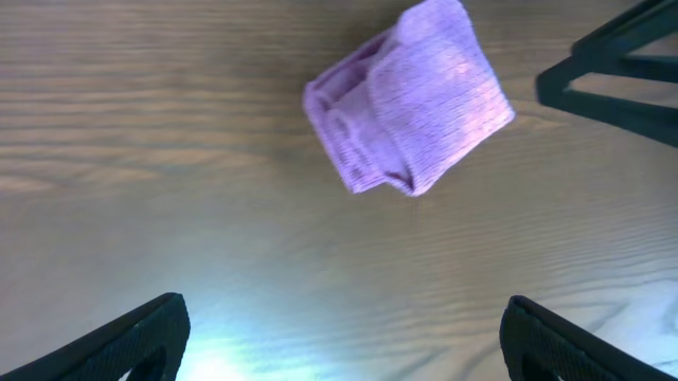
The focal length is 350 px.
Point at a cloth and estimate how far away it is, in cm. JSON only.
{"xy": [406, 105], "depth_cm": 26.2}
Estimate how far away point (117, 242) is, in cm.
25.6
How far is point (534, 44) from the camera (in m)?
0.33
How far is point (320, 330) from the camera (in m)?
0.28
